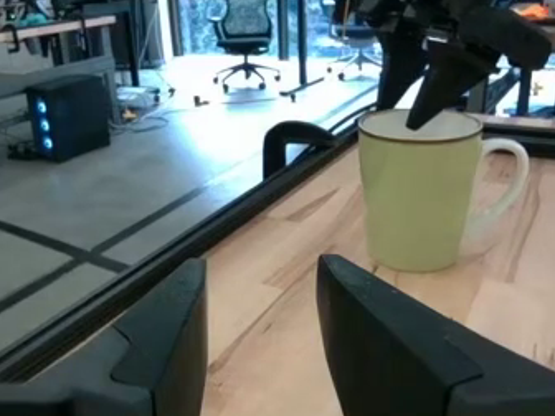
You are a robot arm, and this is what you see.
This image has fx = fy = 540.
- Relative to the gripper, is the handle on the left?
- Nope.
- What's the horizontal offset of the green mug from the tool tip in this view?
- Right 14.5 centimeters.
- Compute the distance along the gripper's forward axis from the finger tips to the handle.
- About 35.2 centimeters.
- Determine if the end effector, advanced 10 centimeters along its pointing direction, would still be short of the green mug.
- Yep.
